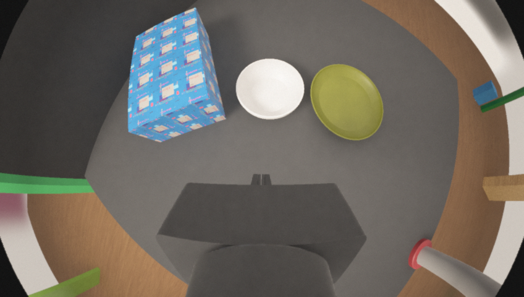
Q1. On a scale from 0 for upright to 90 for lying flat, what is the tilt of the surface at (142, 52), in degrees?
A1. 90 deg.

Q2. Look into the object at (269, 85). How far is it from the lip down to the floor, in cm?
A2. 3.7 centimeters.

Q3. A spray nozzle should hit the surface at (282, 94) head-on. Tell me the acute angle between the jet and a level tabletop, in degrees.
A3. 90 deg.

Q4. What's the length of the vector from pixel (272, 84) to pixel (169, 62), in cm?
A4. 21.4 centimeters.

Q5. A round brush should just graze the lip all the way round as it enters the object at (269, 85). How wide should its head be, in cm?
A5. 12.4 centimeters.

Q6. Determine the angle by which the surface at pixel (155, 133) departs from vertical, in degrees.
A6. 0 deg.

